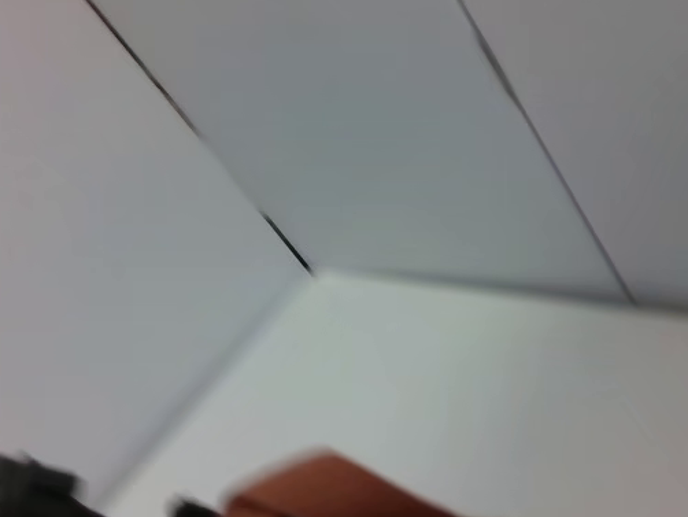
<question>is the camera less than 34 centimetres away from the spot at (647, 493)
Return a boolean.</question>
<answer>False</answer>
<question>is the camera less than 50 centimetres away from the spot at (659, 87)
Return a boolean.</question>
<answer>True</answer>
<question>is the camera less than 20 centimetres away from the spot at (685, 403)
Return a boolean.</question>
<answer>False</answer>
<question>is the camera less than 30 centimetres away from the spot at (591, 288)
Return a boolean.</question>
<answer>False</answer>
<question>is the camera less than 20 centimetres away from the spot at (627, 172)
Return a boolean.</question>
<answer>False</answer>
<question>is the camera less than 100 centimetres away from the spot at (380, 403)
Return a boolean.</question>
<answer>True</answer>
